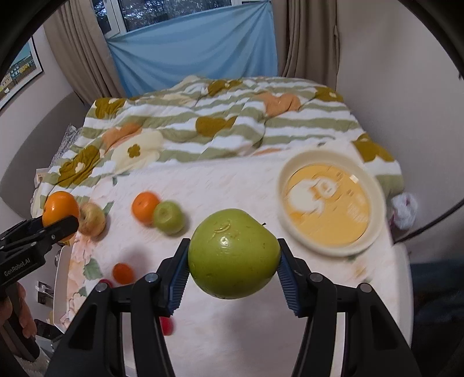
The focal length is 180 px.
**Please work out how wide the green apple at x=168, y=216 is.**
2.2 inches.

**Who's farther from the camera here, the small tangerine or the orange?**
The orange.

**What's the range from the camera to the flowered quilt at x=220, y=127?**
26.6 inches.

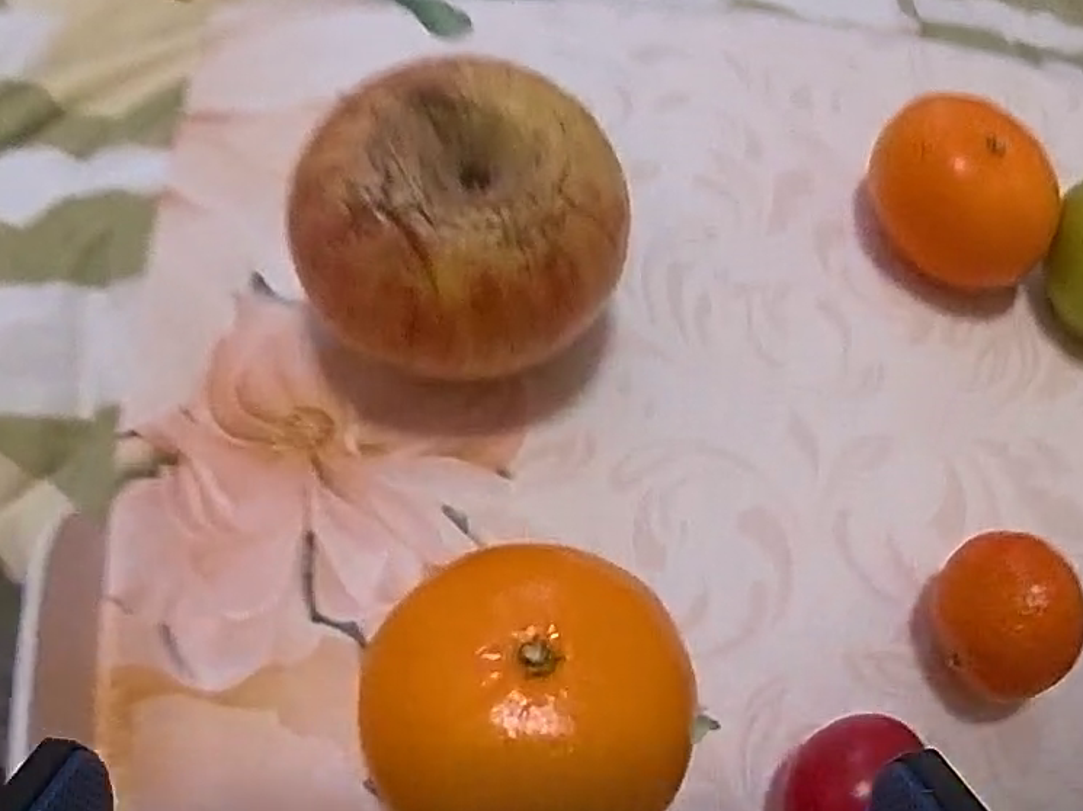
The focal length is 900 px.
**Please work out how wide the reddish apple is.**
2.7 inches.

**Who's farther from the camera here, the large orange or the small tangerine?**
The small tangerine.

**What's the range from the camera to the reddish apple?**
6.3 inches.

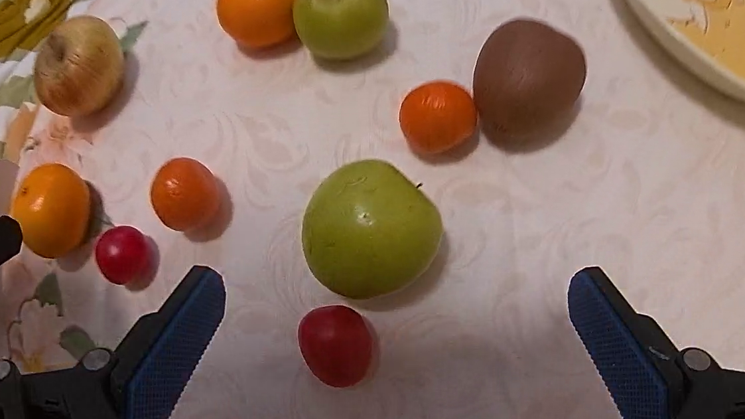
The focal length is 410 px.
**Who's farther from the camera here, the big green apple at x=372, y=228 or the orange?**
The orange.

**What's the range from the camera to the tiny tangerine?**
6.9 inches.

